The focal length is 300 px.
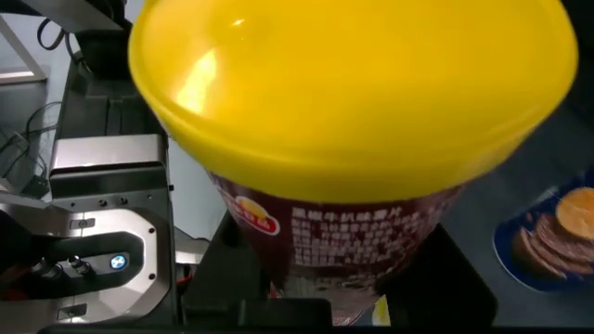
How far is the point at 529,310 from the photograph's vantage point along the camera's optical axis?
0.772 feet

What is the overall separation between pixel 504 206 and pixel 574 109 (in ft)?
0.704

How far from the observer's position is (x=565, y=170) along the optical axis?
1.064 feet

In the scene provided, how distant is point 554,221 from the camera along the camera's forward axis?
0.663 feet

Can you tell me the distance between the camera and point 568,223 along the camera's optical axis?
0.193 metres

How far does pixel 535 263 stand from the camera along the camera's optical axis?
0.218 metres

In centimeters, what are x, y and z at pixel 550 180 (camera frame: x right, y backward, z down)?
(26.3, -31.3, 1.3)

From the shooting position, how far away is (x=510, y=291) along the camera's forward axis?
0.792 ft

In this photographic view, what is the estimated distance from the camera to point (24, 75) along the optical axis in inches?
61.55

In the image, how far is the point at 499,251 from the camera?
0.247m

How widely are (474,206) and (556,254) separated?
3.18 inches

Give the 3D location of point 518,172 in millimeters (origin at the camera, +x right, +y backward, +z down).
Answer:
(229, -313, 5)

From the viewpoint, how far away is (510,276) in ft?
0.812

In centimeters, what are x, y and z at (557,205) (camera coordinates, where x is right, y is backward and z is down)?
(17.4, -20.2, 2.5)
